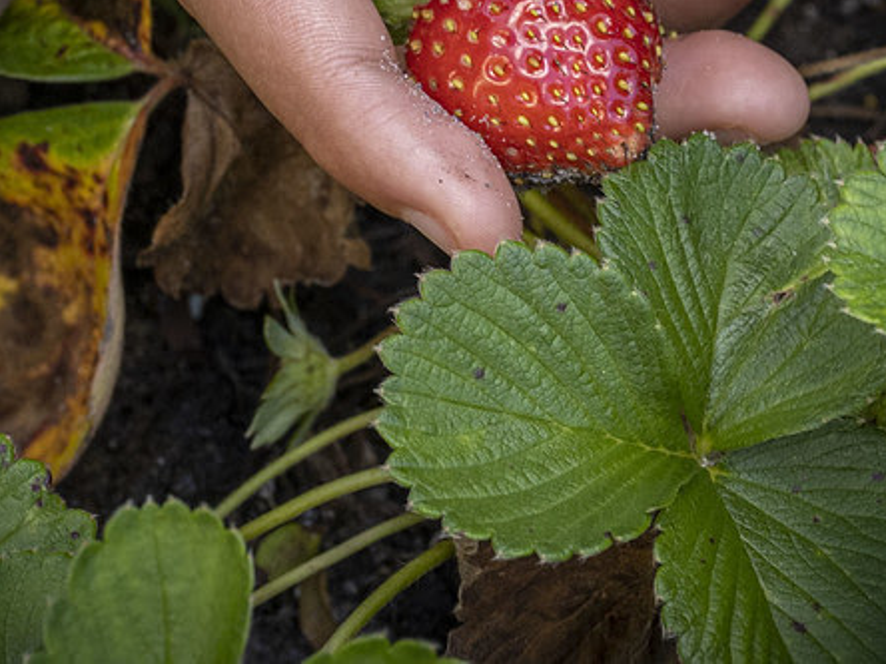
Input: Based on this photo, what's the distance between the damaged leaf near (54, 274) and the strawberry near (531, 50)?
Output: About 75 mm.
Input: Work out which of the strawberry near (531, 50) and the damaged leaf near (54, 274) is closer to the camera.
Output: Should be the strawberry.
